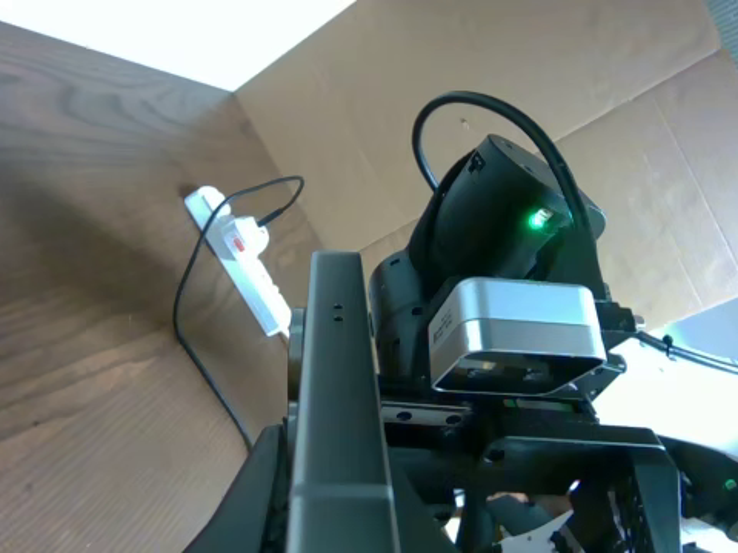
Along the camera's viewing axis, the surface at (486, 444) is 7.2 in out.
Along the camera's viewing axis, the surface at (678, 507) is 6.9 in out.
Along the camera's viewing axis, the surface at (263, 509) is 2.5 in out.
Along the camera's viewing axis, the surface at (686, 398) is 12.3 in out.
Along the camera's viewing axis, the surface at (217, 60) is 33.4 in out.
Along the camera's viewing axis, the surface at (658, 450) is 7.4 in out.
